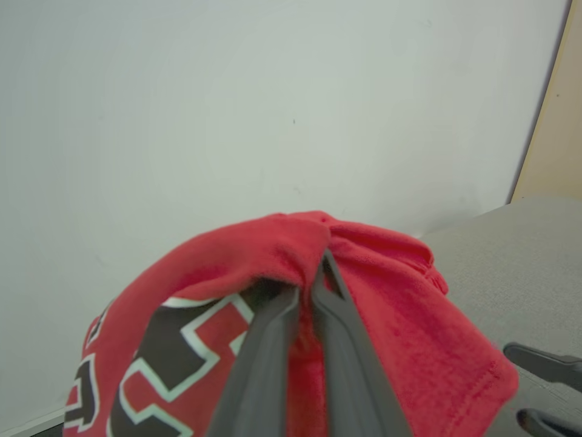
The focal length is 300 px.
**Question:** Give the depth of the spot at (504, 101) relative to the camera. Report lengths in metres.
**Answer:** 1.161 m.

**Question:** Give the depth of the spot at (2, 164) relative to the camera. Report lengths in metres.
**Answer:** 0.409 m.

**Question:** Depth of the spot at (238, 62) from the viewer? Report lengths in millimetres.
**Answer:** 554 mm.

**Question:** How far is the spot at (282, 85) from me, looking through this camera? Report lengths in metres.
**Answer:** 0.616 m.

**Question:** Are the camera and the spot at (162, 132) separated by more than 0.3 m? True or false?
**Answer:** True.

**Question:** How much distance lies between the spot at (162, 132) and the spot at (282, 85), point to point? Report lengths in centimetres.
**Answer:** 25.8 cm.

